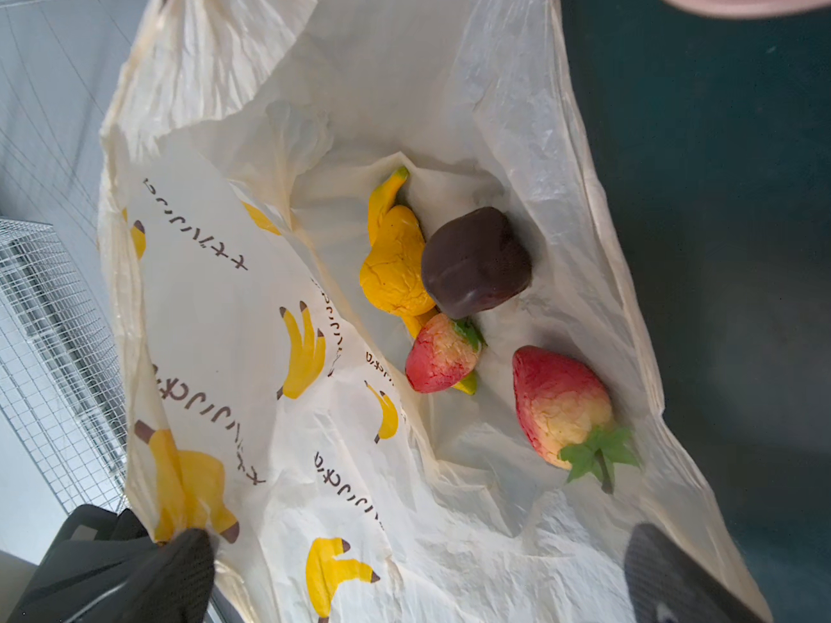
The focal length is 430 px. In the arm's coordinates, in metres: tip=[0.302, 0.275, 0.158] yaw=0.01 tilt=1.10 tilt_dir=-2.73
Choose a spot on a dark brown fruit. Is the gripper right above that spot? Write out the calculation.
Dark brown fruit: at (476, 262)
Where the gripper would land: (790, 303)
Error right in the picture ≈ -0.113 m
Error up in the picture ≈ -0.053 m (measured in the arm's xy plane; from this camera angle, the point appears above the landing spot)
Picture right, in the arm's axes = (cos(yaw), sin(yaw)) = (cos(0.01), sin(0.01)) = (1.000, 0.010)
Picture up, in the arm's axes = (-sin(yaw), cos(yaw)) = (-0.010, 1.000)
Move = error right × picture right + error up × picture up = -0.113 × (1.000, 0.010) + (-0.053) × (-0.010, 1.000) = (-0.112, -0.054) m
Target = tip + move = (0.302, 0.275) + (-0.112, -0.054) = (0.190, 0.221) m
Distance to move = √((-0.112)² + (-0.054)²) = 0.124 m
Lined up (within 0.02 m)? 0.124 ≥ 0.02, so no
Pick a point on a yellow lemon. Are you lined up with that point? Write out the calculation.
Yellow lemon: at (393, 267)
Where the gripper would land: (790, 303)
Error right in the picture ≈ -0.196 m
Error up in the picture ≈ -0.120 m (measured in the arm's xy plane; from this camera angle, the point appears above the landing spot)
Picture right, in the arm's axes = (cos(yaw), sin(yaw)) = (cos(0.01), sin(0.01)) = (1.000, 0.010)
Picture up, in the arm's axes = (-sin(yaw), cos(yaw)) = (-0.010, 1.000)
Move = error right × picture right + error up × picture up = -0.196 × (1.000, 0.010) + (-0.120) × (-0.010, 1.000) = (-0.195, -0.122) m
Target = tip + move = (0.302, 0.275) + (-0.195, -0.122) = (0.107, 0.153) m
Distance to move = √((-0.195)² + (-0.122)²) = 0.230 m
Lined up (within 0.02 m)? 0.230 ≥ 0.02, so no
